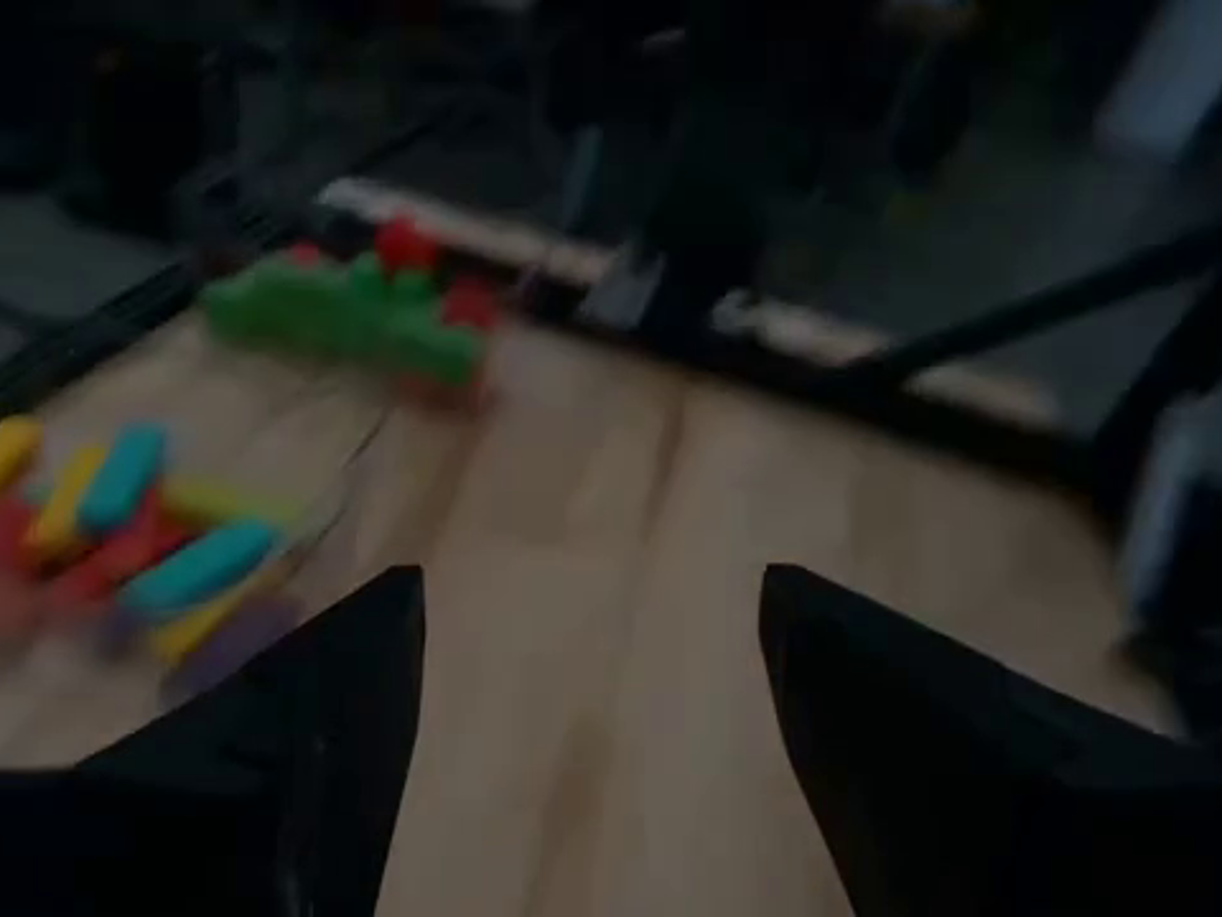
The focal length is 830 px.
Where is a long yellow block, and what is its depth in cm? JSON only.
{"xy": [179, 635], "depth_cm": 39.1}
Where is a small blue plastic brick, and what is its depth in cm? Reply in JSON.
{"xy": [133, 462], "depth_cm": 43.5}
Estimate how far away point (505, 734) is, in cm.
40.3
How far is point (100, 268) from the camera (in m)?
2.341
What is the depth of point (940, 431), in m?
0.684
